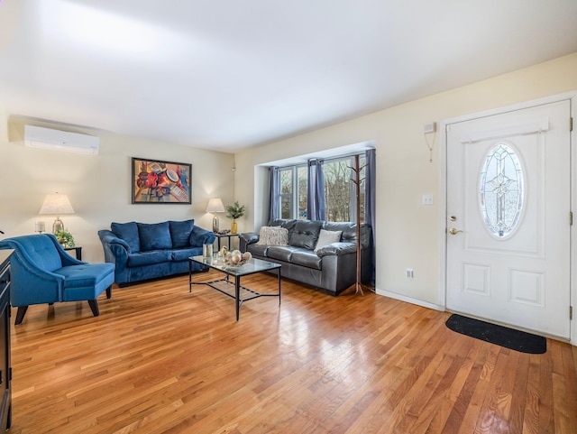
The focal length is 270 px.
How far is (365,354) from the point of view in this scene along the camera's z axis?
216cm

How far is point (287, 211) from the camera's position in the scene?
574 cm

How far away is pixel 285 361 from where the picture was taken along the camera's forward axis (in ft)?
6.75

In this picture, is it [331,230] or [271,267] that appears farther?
[331,230]

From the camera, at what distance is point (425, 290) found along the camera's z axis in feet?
10.4

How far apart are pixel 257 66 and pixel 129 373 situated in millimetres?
2698

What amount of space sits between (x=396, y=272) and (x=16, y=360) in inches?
148

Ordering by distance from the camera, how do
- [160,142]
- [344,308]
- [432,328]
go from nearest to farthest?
1. [432,328]
2. [344,308]
3. [160,142]

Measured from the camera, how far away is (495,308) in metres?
2.72

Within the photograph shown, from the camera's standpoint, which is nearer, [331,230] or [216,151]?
[331,230]

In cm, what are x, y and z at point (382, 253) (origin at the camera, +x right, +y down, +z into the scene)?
(127, 49, 361)

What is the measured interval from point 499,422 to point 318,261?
7.85 ft

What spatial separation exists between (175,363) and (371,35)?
2.90 metres

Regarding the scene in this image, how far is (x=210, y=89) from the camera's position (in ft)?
9.67

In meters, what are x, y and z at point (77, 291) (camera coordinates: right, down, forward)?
(-2.16, 0.77, 2.74)

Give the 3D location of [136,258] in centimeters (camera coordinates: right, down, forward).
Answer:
(-224, 61, 394)

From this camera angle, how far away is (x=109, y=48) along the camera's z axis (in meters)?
2.17

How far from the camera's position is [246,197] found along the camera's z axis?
6.04m

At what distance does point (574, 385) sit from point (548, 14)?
2.50m

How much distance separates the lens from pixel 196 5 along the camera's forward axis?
175cm

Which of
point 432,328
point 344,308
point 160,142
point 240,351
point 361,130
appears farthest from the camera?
point 160,142

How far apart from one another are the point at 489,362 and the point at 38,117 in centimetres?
603

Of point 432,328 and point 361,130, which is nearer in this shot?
point 432,328
